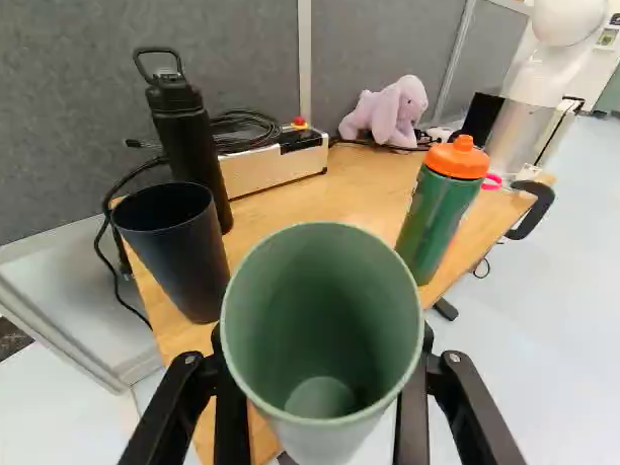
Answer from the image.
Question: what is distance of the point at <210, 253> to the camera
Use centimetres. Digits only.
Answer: 26.4

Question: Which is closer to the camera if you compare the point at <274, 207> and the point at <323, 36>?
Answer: point at <274, 207>

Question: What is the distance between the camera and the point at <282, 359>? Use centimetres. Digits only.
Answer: 17.5

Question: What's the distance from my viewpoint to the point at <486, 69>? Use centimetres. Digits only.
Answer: 137.1

